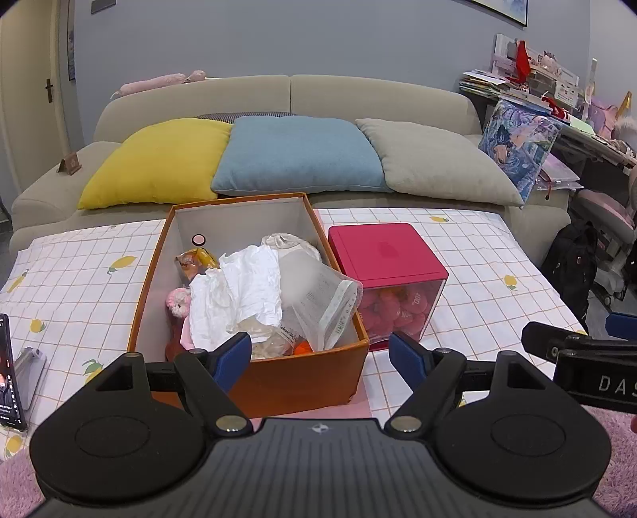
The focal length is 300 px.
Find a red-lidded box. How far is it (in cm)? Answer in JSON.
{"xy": [403, 277], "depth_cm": 29.9}
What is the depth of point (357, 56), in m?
1.179
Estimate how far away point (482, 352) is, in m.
0.357
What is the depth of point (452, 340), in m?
0.374
